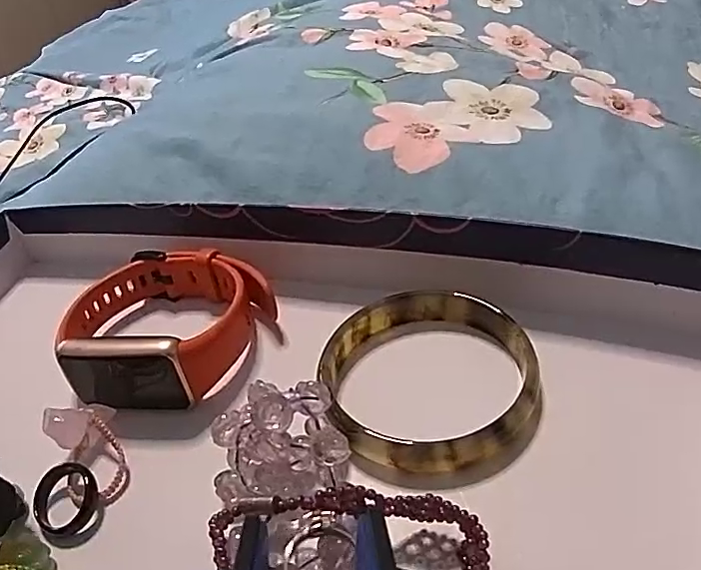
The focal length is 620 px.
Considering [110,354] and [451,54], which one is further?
[451,54]

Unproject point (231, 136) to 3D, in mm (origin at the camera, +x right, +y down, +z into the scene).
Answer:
(-90, -117, 460)

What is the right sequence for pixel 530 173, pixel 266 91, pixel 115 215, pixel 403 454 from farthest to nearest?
pixel 266 91, pixel 530 173, pixel 115 215, pixel 403 454

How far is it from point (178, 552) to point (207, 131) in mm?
389

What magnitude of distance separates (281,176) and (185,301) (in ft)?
0.714

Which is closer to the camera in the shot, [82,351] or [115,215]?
[82,351]

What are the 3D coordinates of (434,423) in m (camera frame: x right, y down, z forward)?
(0.023, 0.037, 0.162)

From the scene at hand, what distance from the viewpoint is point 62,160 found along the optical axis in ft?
2.139

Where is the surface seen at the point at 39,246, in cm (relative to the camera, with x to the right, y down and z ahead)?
(-14.0, -2.2, 25.3)

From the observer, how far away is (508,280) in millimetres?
184

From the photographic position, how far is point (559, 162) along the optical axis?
1.293 feet

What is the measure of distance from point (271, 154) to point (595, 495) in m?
0.352

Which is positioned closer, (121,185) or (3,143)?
(121,185)

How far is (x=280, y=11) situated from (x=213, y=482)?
2.430 ft

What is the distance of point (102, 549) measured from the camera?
0.473 feet

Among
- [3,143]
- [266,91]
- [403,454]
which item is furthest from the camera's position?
[3,143]

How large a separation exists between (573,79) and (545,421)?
1.477 feet

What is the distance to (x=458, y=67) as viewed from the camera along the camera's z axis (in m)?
0.517

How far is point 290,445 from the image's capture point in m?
0.144

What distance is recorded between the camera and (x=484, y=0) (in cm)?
71.2

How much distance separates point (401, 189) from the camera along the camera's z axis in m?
0.386

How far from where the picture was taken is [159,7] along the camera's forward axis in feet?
3.687

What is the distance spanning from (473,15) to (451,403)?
2.044ft
